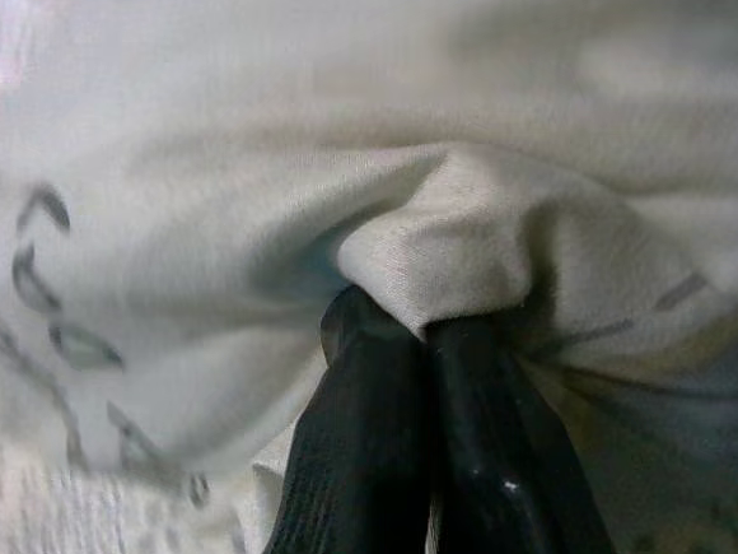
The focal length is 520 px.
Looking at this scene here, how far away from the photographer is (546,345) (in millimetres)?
83

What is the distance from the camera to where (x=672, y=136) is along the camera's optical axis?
0.264 feet

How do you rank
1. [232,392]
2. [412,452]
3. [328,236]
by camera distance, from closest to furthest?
[412,452]
[328,236]
[232,392]

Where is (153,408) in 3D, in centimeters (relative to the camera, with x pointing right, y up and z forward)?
(-5.2, -3.1, 12.4)

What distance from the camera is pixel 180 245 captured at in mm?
90

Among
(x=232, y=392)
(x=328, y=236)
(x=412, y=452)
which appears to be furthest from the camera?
(x=232, y=392)

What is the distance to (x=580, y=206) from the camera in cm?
7.4

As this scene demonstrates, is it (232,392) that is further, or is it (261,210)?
(232,392)

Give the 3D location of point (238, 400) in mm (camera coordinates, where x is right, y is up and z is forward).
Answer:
(-28, -27, 113)

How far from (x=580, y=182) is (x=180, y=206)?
6.6 centimetres

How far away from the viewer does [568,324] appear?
0.261 ft

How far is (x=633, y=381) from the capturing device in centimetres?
8.8

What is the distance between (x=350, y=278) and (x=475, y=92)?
0.036 metres

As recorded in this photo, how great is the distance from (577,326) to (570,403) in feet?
0.064

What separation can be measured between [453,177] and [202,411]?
0.263ft

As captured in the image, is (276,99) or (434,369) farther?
(276,99)

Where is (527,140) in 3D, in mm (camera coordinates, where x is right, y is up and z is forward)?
(24, 21, 80)

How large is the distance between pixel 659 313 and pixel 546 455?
3.4 cm

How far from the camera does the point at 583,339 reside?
0.081 metres

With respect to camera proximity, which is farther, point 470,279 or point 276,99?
point 276,99

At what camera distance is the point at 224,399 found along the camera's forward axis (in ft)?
0.375

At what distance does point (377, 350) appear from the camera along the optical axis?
2.76 inches

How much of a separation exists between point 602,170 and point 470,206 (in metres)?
0.023
